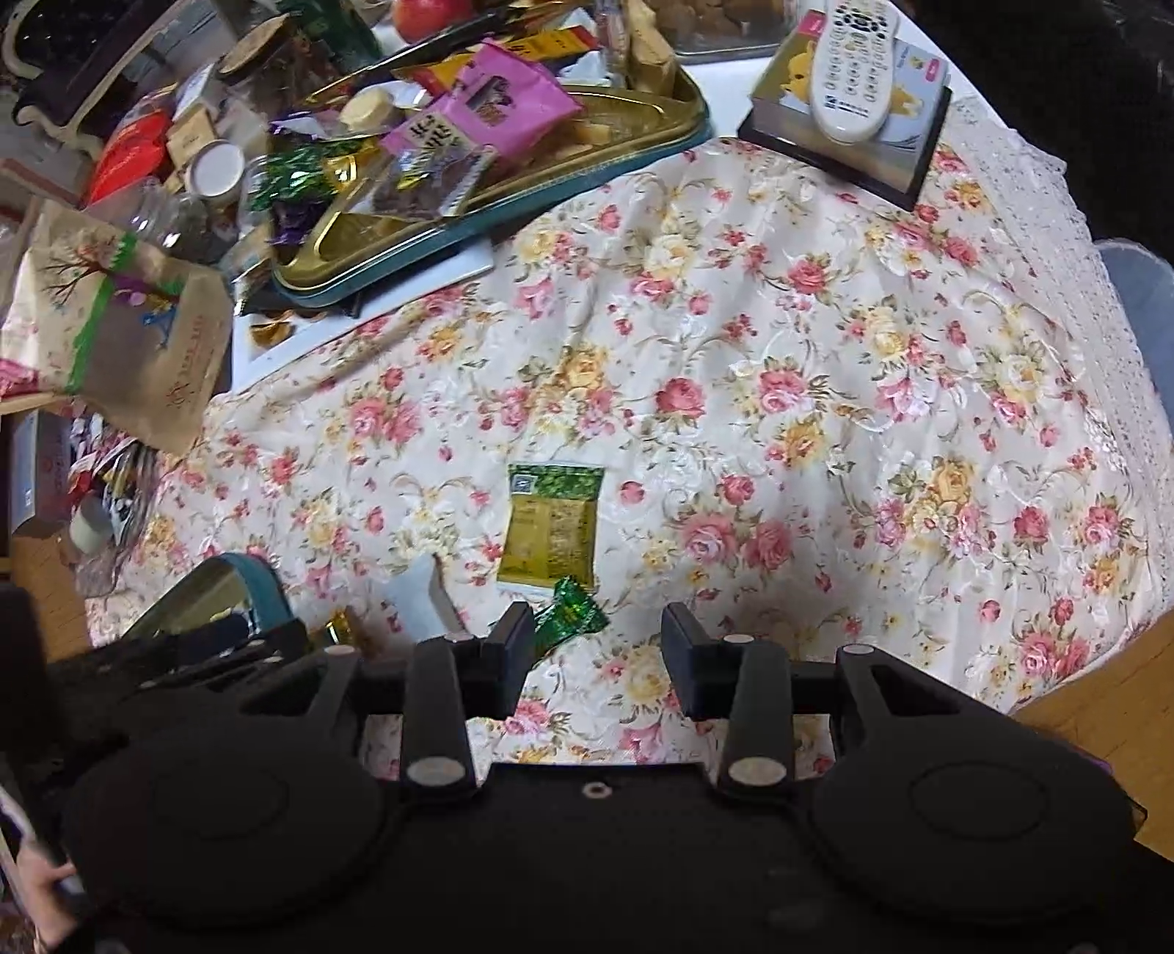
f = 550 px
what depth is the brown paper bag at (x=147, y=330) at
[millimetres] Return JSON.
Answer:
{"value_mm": 293}
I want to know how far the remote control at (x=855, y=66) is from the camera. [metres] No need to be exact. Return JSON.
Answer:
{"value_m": 0.22}
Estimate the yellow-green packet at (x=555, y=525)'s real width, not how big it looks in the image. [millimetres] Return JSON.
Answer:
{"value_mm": 46}
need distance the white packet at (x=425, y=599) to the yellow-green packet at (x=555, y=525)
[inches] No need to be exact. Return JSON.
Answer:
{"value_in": 3}
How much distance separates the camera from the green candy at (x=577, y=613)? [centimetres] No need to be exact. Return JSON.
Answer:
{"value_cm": 27}
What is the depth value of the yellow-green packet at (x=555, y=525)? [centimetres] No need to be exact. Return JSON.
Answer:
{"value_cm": 28}
